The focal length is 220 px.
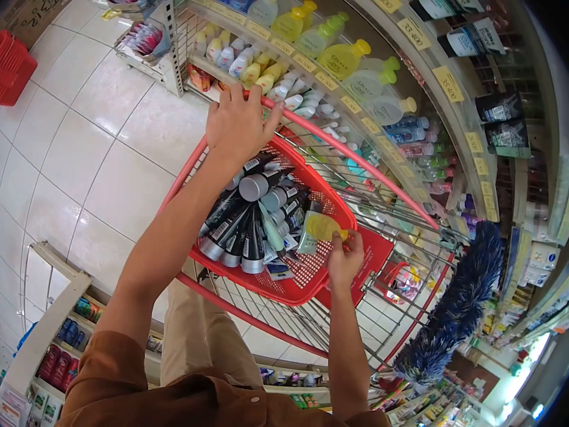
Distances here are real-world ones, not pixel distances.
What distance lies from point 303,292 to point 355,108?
475mm

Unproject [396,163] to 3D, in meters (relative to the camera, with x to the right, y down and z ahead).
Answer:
(0.309, -0.136, 0.533)

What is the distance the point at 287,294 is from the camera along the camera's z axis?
1.810ft

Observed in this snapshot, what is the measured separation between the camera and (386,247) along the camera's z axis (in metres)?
0.542

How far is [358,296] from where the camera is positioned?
0.521 metres

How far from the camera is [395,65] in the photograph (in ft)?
1.012

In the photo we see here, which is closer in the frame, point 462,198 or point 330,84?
point 330,84

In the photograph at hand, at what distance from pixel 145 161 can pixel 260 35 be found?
2.447 feet

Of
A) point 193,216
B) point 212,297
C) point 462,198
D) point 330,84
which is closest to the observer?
point 193,216

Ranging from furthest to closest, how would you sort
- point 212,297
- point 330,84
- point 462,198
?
point 462,198
point 330,84
point 212,297

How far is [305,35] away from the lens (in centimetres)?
31.9

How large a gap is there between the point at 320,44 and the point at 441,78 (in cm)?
22.6

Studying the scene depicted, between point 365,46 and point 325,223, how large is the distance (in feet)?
1.250

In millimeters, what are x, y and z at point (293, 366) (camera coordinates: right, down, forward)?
(93, 1132, 1340)

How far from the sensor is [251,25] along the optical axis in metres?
0.319

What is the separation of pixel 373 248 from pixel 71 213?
125.7 cm

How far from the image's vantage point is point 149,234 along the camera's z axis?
24.5cm

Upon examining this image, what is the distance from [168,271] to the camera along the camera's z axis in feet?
0.826

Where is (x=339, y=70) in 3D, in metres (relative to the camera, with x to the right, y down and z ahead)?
(0.116, -0.284, 0.360)

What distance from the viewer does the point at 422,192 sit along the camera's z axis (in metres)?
0.560

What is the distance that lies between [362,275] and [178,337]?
1.653 ft
